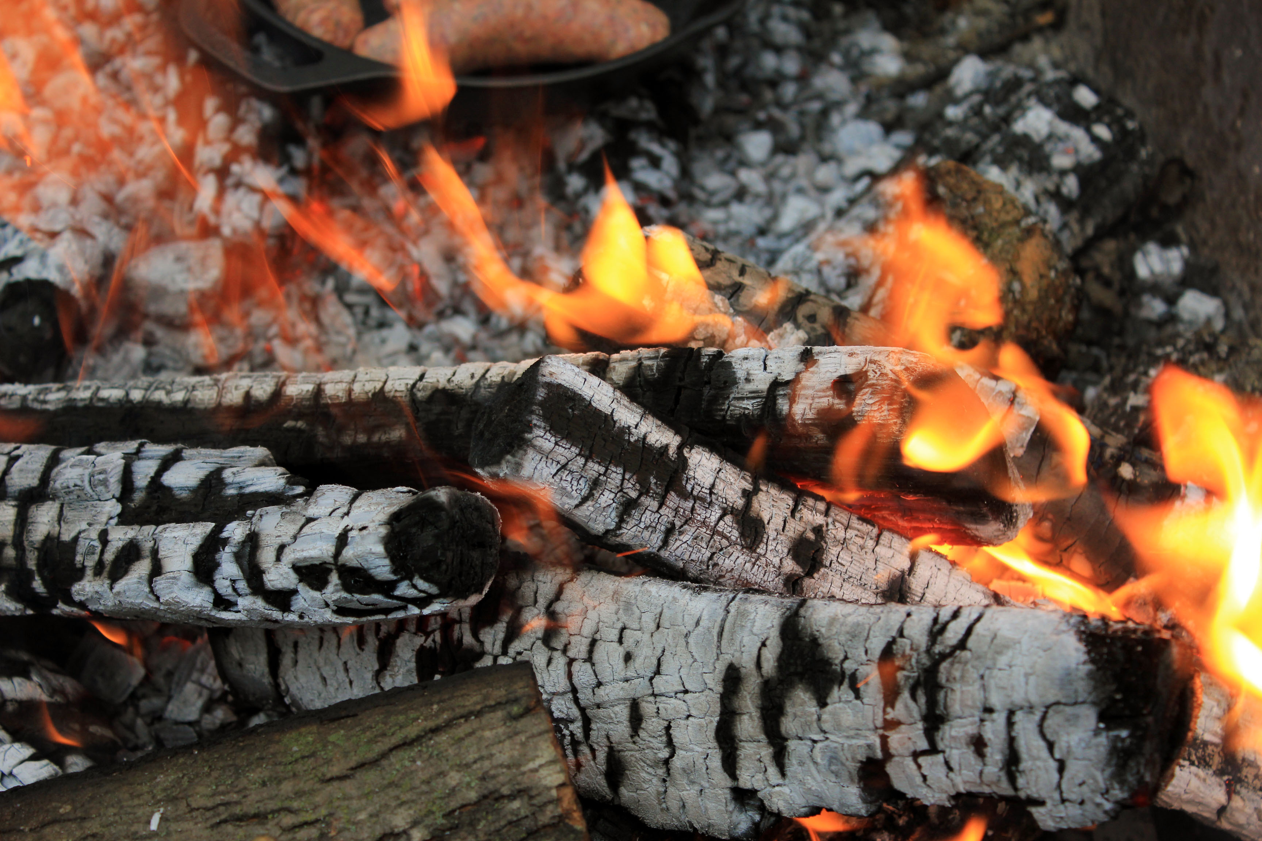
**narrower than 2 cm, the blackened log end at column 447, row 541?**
Nope

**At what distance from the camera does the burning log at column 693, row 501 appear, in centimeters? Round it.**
33 cm

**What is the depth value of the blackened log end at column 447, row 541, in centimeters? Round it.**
29 cm

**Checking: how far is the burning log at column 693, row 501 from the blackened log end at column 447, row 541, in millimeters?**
93 mm

